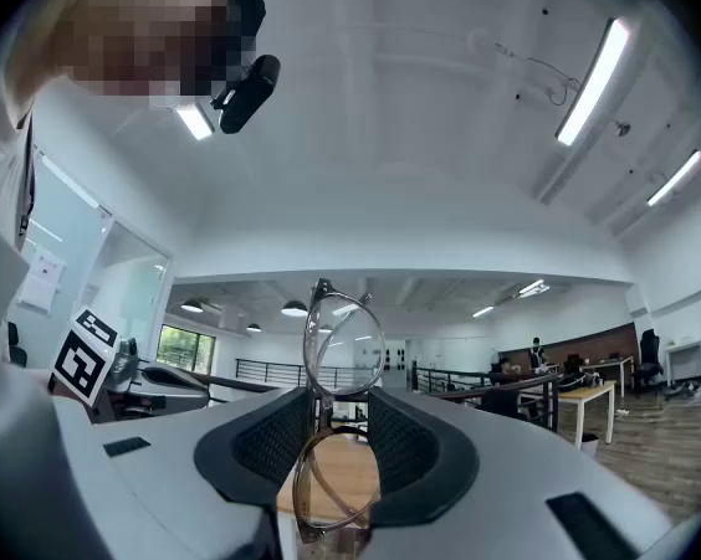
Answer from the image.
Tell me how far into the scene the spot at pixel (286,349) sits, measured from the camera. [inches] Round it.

290in

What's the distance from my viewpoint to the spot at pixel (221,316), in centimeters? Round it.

491cm

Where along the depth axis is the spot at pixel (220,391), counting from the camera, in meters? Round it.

5.68m

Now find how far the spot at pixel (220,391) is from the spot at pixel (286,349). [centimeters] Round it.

320cm

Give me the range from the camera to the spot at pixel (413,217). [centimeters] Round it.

216cm

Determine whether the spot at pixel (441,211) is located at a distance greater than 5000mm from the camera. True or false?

False

